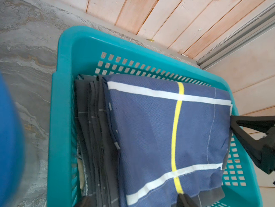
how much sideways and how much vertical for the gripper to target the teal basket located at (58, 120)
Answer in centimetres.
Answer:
left 6.7 and up 3.0
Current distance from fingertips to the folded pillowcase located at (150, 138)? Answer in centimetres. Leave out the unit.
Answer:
8.7
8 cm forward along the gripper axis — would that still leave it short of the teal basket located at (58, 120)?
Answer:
No.
